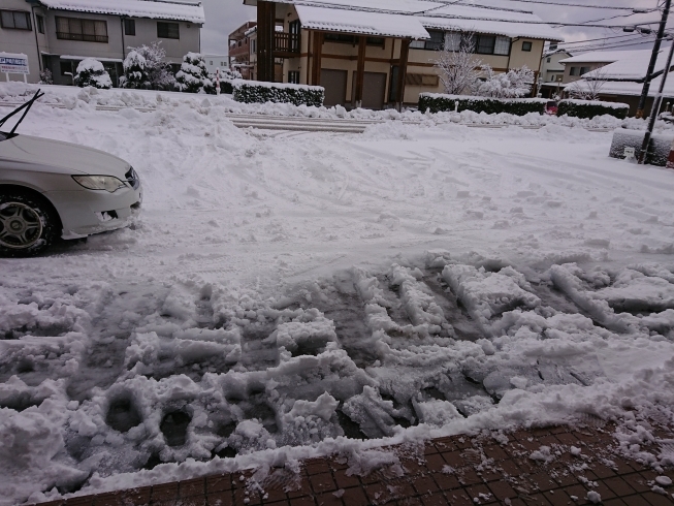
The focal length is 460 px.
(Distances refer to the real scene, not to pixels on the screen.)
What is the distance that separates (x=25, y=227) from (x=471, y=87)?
30189 mm

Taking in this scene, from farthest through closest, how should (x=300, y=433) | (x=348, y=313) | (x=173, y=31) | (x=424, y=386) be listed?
(x=173, y=31) → (x=348, y=313) → (x=424, y=386) → (x=300, y=433)

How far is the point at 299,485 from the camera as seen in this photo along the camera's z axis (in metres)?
2.26

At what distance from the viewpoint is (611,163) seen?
35.3 ft

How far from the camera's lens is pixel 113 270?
4.57 meters

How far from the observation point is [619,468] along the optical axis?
2.45 metres

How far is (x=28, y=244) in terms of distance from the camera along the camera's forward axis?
4691 mm

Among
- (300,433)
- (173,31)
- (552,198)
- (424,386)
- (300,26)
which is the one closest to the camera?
(300,433)

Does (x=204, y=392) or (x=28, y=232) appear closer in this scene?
(x=204, y=392)

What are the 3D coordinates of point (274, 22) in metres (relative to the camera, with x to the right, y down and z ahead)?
(-3.98, -14.58, 28.86)

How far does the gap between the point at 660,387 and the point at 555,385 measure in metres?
0.68

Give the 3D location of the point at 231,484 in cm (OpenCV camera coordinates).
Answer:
(-52, 114, 225)

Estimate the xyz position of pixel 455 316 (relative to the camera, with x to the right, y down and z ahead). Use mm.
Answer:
(1112, 595, 4277)

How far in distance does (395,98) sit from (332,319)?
29916 millimetres

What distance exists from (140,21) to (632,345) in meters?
37.3

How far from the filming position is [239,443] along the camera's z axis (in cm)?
266

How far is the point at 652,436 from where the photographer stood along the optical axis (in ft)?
8.76

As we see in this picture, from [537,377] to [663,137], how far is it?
397 inches

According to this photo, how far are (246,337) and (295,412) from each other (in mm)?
1025

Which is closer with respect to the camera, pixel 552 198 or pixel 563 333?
pixel 563 333

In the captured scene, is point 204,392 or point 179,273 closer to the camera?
point 204,392

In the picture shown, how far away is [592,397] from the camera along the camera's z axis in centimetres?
297

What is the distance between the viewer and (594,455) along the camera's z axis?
99.6 inches
